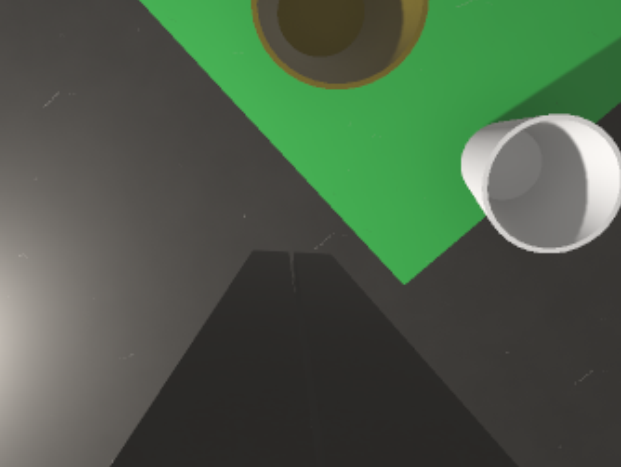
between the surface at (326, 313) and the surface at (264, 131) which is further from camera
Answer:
surface at (264, 131)
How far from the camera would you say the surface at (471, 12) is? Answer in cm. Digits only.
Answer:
43.8
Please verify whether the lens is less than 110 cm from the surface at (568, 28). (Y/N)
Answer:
Y
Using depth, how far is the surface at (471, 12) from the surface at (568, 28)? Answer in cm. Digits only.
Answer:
6.3
